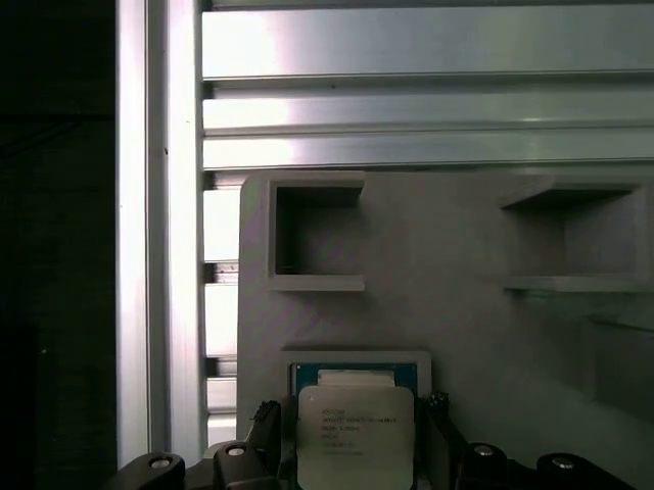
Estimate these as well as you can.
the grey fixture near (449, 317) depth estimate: 16.6 centimeters.
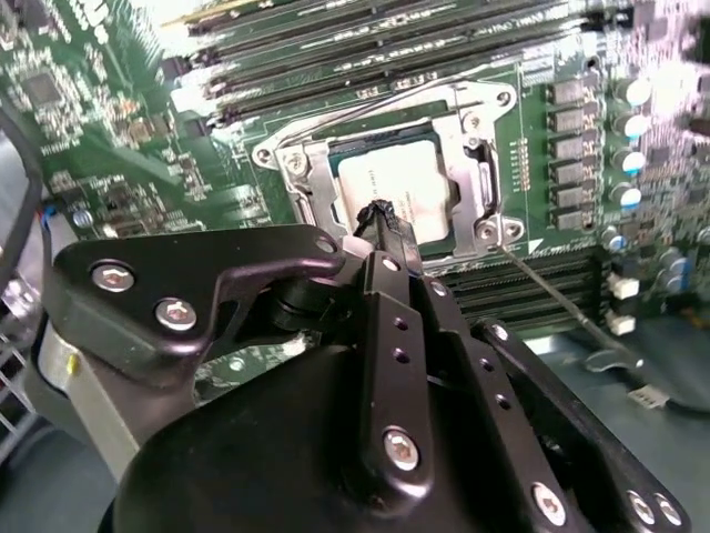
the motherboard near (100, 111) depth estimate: 17.0 centimeters.
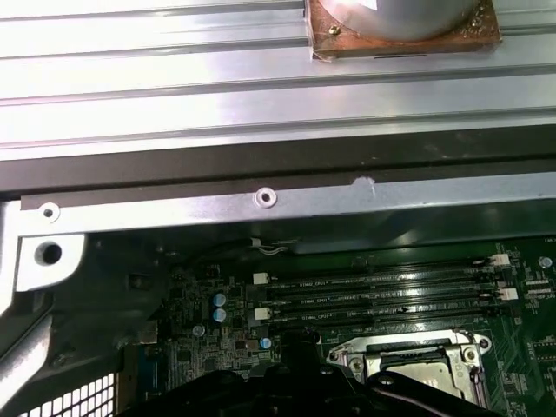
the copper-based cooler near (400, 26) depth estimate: 27.2 centimeters.
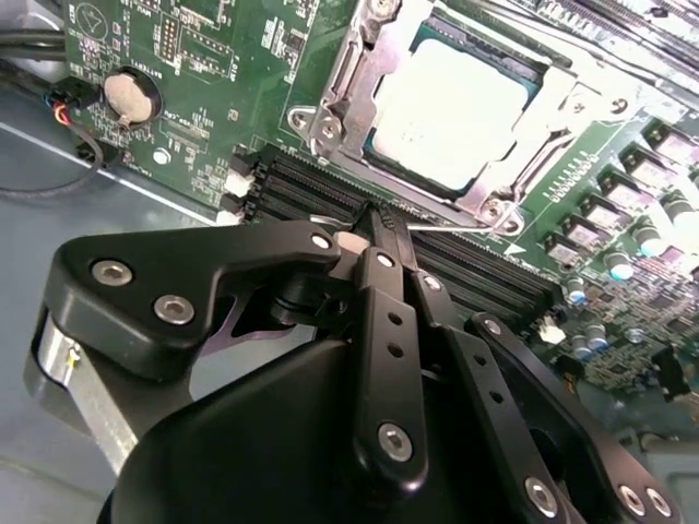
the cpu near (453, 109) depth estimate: 14.5 centimeters.
